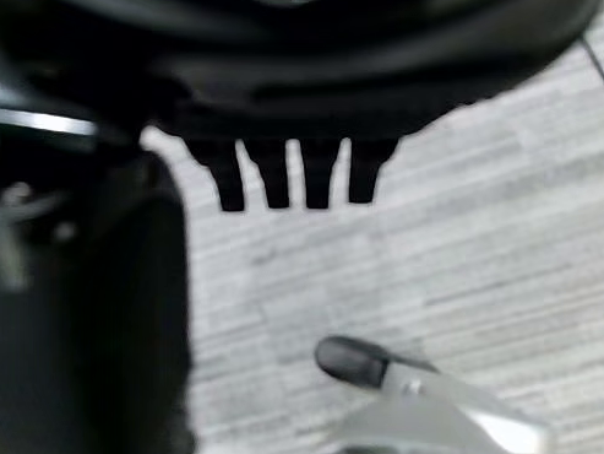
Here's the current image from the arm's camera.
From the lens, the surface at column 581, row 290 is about 566 millimeters away.
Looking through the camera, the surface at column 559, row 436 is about 558 millimeters away.
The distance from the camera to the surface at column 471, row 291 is 592 millimeters.
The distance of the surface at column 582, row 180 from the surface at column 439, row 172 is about 219 millimeters.
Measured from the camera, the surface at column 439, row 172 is 618 millimeters away.
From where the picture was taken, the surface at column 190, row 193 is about 701 millimeters away.
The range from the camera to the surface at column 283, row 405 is 627 millimeters.
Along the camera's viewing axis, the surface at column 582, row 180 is 579 millimeters out.
